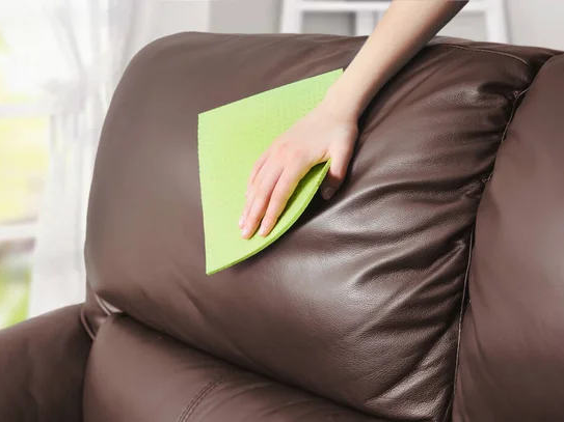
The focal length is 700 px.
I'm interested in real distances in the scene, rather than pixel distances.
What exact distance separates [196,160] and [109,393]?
14.2 inches

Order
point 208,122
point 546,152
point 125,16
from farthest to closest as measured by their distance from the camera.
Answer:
point 125,16, point 208,122, point 546,152

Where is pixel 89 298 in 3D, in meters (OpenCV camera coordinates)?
(-0.32, 0.15, 1.17)

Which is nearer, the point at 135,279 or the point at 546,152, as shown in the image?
the point at 546,152

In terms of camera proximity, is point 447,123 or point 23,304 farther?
point 23,304

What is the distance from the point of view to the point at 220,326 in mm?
921

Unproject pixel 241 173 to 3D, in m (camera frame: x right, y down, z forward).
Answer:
(-0.05, -0.05, 0.91)

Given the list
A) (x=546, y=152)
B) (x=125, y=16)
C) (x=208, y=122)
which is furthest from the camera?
(x=125, y=16)

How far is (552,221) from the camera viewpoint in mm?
668

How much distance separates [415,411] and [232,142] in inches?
16.2

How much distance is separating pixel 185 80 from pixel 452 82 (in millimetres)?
421

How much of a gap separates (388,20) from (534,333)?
0.42 m

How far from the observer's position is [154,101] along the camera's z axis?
107 cm

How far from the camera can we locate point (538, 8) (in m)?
1.88

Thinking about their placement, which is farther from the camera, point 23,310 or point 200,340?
point 23,310

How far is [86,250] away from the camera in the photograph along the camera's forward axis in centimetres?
113

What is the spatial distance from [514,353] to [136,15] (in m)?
1.22

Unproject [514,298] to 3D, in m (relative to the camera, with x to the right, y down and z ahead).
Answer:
(0.23, 0.09, 0.68)

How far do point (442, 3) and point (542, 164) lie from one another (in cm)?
25

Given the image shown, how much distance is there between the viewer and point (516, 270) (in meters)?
0.69

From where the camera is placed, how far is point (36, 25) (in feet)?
4.78

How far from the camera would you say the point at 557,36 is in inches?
73.2

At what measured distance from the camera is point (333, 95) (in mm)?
851
